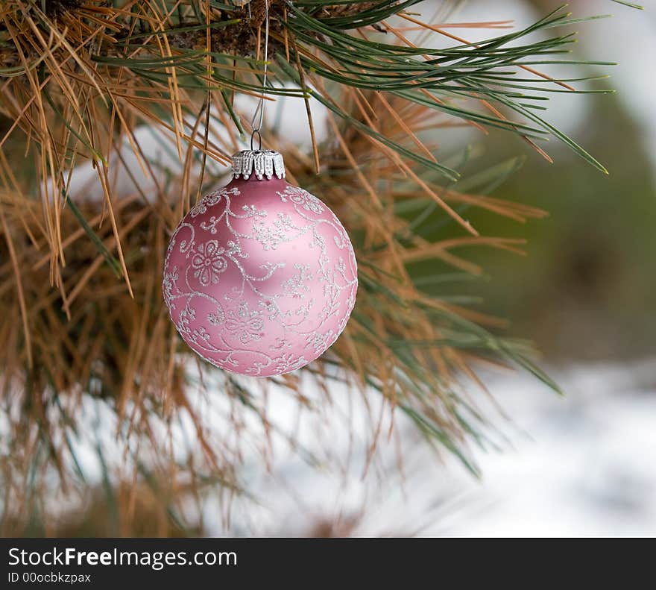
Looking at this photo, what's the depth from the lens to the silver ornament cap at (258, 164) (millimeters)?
Roughly 378 millimeters

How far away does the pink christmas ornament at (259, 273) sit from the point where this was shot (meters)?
Roughly 0.363 meters

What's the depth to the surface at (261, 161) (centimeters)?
Roughly 37.8 centimeters

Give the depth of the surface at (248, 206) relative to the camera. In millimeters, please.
Roughly 370 millimeters

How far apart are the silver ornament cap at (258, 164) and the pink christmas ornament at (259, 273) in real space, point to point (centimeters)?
Roughly 4.1 centimeters

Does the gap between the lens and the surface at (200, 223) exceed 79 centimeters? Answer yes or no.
No

